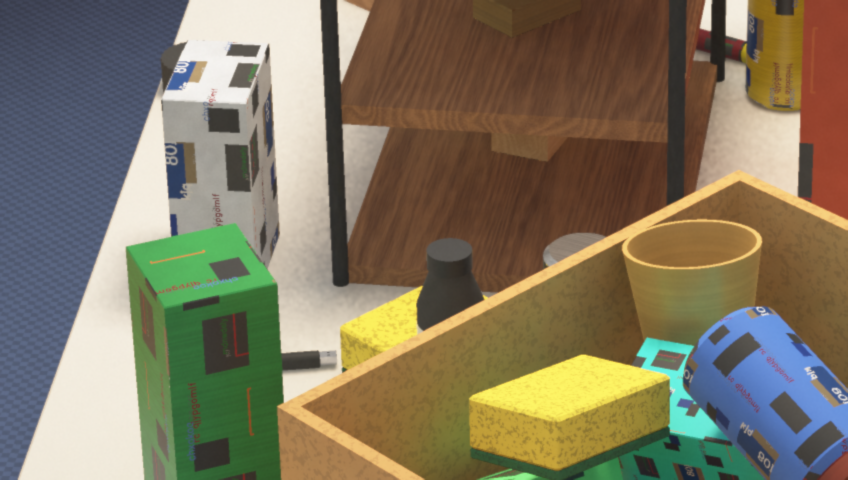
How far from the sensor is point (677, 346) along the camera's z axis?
2100mm

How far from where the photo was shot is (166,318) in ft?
6.644

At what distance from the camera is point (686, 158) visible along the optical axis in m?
2.567

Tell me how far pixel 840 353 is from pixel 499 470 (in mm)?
240

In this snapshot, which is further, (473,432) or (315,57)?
(315,57)

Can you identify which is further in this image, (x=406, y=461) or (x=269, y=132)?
(x=269, y=132)

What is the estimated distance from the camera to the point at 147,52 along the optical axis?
14.074ft

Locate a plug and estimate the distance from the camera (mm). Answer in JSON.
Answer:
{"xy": [308, 359], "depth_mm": 2347}

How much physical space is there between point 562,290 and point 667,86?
11.89 inches

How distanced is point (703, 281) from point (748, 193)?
0.142 meters

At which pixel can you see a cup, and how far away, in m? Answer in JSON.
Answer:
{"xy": [691, 276], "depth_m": 2.095}

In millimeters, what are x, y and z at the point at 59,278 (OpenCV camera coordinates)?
(-409, 43, 3816)

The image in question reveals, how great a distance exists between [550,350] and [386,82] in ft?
1.088

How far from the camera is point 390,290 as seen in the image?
244.2 centimetres

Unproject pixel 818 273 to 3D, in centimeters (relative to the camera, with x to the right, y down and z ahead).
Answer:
(25.5, 2.2, 219.9)

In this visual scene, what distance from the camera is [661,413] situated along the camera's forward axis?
6.661ft

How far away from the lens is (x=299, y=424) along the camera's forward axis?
6.538 ft

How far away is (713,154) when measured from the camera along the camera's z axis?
2.603m

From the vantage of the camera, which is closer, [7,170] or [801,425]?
[801,425]
